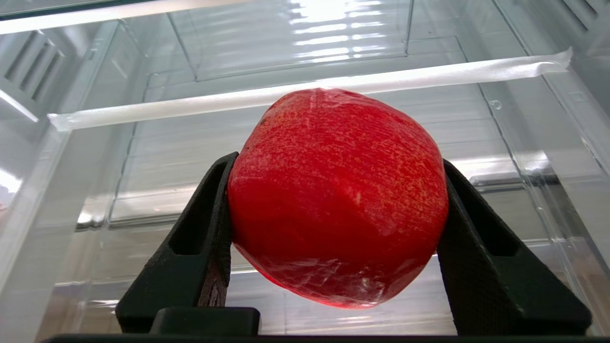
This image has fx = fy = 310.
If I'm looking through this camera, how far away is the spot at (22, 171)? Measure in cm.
26.1cm.
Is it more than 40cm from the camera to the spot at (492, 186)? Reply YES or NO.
NO.
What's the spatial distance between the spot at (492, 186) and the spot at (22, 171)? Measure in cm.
41.7cm.
